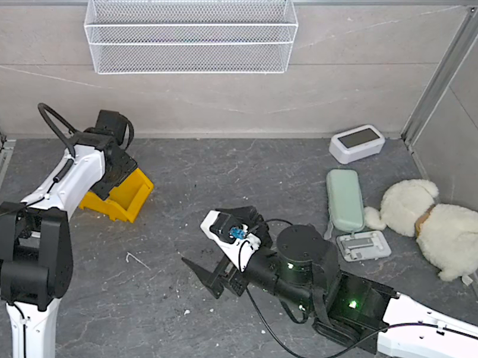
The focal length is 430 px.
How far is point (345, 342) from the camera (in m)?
0.531
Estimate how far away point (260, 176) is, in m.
1.146
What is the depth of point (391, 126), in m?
1.258
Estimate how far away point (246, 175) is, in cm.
114.9
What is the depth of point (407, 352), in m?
0.507
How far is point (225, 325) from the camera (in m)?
0.891
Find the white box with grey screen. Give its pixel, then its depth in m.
(354, 143), 1.160 m
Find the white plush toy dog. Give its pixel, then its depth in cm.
(455, 239), 91.9 cm
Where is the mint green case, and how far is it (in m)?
(345, 197), 1.062 m
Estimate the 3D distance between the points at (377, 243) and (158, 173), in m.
0.560
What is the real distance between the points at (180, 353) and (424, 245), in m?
0.585
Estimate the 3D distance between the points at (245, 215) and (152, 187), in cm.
47.7
